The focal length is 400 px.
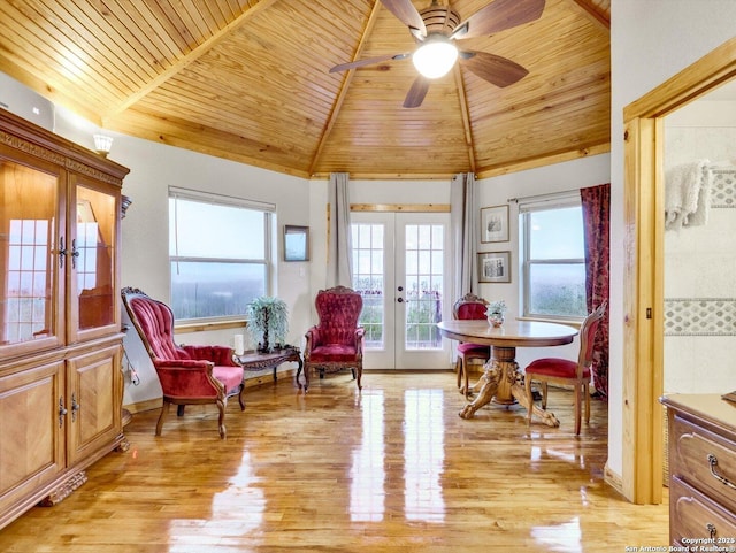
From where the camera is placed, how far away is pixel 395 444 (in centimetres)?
300

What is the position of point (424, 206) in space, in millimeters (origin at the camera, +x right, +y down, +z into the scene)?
(749, -923, 5270)

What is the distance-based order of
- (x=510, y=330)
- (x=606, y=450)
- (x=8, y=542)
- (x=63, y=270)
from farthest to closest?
1. (x=510, y=330)
2. (x=606, y=450)
3. (x=63, y=270)
4. (x=8, y=542)

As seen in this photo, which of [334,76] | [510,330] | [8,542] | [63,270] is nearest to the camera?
[8,542]

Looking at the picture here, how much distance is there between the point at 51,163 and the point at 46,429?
57.3 inches

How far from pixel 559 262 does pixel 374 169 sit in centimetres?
256

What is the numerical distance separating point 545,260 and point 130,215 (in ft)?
14.7

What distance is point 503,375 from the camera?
3646mm

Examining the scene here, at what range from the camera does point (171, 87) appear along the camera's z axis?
12.1 feet

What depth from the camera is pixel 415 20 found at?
2270mm

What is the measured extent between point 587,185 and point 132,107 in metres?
4.67

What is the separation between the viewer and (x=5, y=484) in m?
1.90

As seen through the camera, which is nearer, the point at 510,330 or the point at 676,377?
the point at 676,377

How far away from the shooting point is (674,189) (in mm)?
2418

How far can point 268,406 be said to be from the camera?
3.91 m

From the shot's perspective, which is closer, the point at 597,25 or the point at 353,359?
the point at 597,25

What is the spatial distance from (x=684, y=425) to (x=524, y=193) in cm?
398

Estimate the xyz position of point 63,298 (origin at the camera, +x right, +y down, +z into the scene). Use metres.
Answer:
(-1.77, 0.13, 2.33)

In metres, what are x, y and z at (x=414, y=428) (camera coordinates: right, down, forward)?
(0.38, 1.25, 3.30)

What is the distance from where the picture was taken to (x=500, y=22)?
224cm

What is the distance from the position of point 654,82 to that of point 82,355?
3601mm

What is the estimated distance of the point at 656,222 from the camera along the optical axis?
2.16m

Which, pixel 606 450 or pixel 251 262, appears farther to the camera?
pixel 251 262
